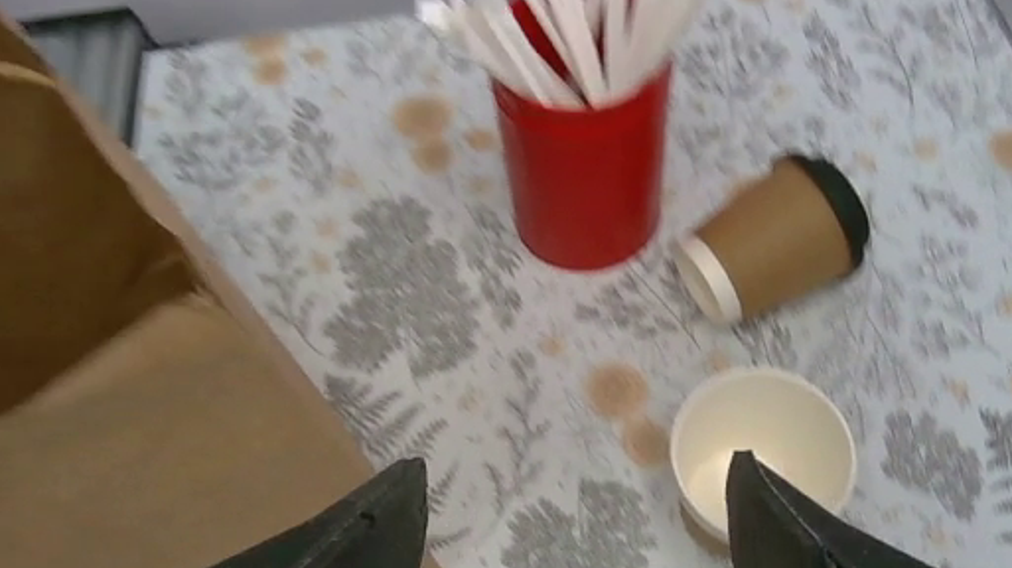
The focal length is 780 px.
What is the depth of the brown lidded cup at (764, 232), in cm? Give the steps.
Real size ≈ 7.7 cm
Endpoints: (735, 193), (809, 292)
Size in pixels = √((809 − 735)² + (292 − 193)²) = 124 px
Depth = focal length × real size / size in pixels = 780 × 7.7 / 124 = 48.4 cm
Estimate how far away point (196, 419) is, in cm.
19.8
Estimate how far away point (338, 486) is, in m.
0.25
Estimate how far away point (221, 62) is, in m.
0.64
